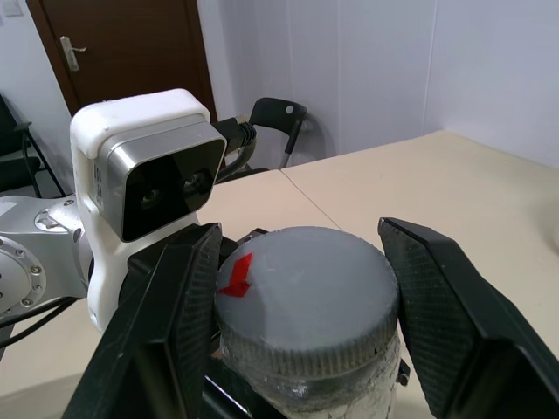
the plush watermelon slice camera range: can't see any plush watermelon slice
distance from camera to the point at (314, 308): 0.08 m
